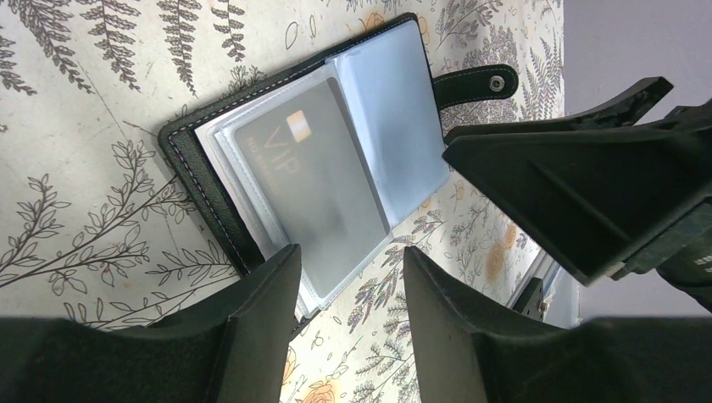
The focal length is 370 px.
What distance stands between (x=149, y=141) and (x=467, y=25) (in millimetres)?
228

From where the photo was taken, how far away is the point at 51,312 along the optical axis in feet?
0.341

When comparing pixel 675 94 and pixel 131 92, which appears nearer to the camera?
pixel 131 92

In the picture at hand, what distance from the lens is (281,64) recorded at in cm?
15.1

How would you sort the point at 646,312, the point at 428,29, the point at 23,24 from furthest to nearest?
the point at 646,312 > the point at 428,29 > the point at 23,24

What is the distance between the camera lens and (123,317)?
0.385 feet

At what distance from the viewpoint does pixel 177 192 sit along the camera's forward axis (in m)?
0.126

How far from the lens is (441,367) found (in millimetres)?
84

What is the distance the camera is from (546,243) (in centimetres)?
15.2

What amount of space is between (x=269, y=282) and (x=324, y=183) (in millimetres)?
66

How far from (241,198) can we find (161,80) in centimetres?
4.6

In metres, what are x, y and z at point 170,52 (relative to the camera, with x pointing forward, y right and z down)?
(0.120, -0.061, -0.049)

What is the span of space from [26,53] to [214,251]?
79 millimetres

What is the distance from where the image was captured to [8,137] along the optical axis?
0.308 feet

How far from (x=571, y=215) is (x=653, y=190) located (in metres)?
0.030

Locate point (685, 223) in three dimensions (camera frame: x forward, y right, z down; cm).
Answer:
(13.9, 12.7, 0.8)

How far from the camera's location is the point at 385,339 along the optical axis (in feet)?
0.740

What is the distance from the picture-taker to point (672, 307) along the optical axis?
0.537 m

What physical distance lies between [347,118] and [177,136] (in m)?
0.074

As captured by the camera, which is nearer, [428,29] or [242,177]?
[242,177]

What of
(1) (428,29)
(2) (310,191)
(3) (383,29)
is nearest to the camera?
(2) (310,191)

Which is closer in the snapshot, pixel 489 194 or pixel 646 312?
pixel 489 194

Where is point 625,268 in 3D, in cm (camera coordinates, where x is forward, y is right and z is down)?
(15.8, 11.9, 3.0)
